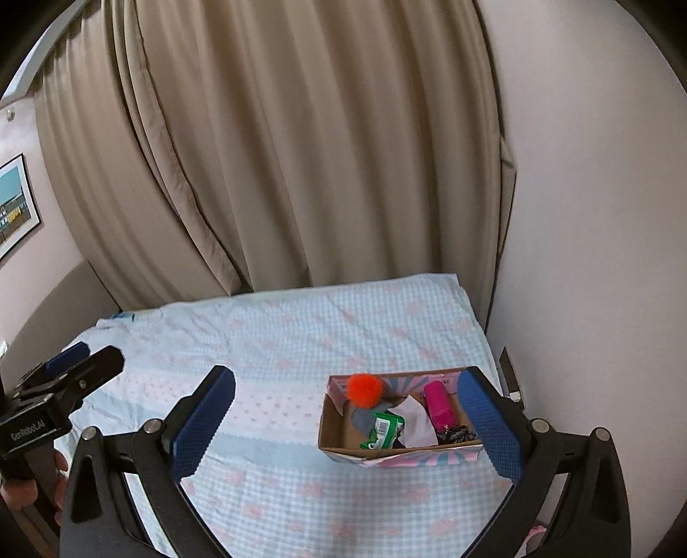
Is the orange fluffy ball @ (366, 388) thinner than 50 mm in width? (yes/no)
=> no
Given the location of the orange fluffy ball @ (366, 388), what camera-frame translation (left/right, up/down, forward/back) would bring the grey cloth @ (361, 417) to it? In mm, please. Count right and down and forward as positive.
=> [8, -64, -1]
What camera-frame translation would place the green packet @ (390, 425) exactly where the orange fluffy ball @ (366, 388) is (left/right, up/down, forward/back)? In mm, please. Count right and down and forward as positive.
=> [-43, -60, 43]
